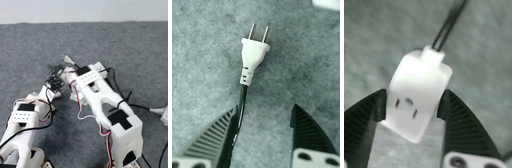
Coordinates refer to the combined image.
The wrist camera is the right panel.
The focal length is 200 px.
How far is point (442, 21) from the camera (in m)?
0.113
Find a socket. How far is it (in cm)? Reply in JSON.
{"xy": [419, 78], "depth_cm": 11.4}
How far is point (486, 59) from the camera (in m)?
0.123
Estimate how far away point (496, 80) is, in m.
0.129
